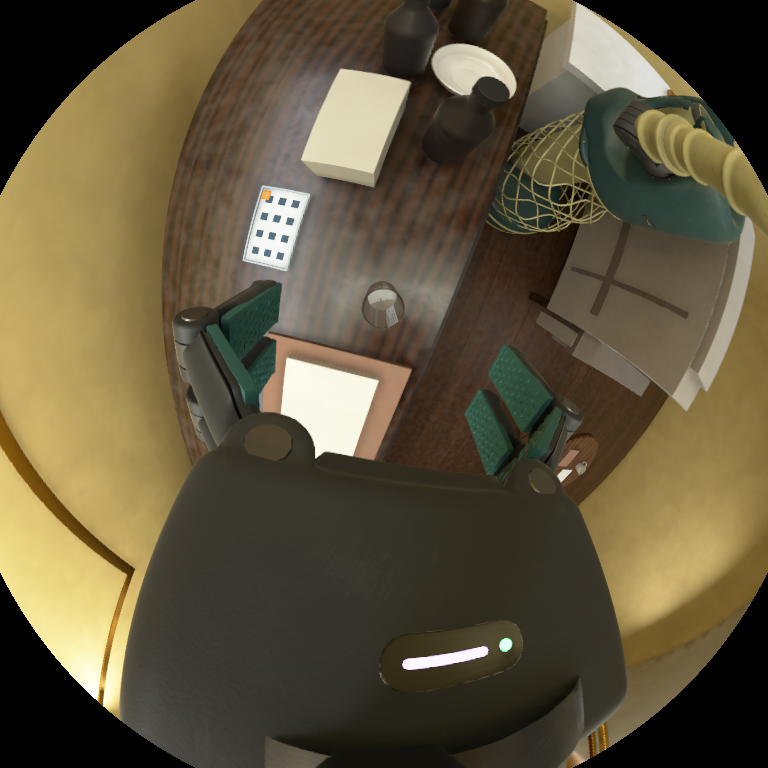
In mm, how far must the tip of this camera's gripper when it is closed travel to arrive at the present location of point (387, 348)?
467

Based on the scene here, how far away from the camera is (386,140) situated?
0.890 ft

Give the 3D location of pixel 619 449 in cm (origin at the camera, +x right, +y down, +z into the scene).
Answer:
(348.2, 96.8, 259.5)

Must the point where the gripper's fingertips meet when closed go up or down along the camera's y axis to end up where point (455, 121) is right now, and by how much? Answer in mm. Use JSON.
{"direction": "up", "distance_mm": 345}

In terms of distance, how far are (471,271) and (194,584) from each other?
171.2cm

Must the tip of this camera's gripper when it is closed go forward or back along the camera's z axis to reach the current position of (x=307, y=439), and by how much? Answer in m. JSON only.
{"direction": "back", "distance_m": 0.087}

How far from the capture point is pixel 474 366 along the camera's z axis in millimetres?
1820

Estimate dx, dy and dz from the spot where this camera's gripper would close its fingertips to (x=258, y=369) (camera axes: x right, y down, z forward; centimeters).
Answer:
(-5.7, 0.8, -2.3)

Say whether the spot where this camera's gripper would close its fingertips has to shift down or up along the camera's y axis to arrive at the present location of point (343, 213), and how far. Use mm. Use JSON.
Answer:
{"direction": "up", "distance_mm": 323}

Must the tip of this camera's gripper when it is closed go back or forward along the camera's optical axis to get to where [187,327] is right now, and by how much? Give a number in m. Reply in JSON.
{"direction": "back", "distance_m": 0.071}

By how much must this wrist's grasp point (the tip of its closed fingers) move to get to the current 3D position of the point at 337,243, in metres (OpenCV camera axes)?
(-0.095, -0.269, 0.333)

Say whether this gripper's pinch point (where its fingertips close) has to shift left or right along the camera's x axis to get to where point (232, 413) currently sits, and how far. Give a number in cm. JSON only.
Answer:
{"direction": "left", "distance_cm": 3.2}

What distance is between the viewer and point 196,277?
1.534 feet

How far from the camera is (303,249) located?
1.521 ft

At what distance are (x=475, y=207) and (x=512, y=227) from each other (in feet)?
3.409

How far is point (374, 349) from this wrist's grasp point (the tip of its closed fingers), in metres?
0.468

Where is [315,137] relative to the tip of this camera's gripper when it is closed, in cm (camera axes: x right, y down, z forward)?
(-10.7, -36.8, 13.0)

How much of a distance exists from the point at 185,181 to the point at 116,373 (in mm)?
1095

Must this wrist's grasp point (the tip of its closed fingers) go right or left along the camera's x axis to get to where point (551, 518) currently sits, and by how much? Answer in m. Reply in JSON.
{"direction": "right", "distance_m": 0.030}

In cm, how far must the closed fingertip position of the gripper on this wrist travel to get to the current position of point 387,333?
45.4
